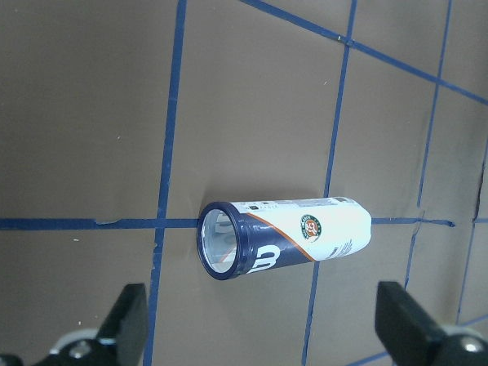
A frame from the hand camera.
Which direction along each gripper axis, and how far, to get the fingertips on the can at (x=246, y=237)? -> 0.2 inches to the left, then 1.6 inches down, then 7.4 inches forward
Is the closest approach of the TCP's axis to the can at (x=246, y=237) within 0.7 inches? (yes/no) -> No
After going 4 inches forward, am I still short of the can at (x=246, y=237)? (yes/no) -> Yes
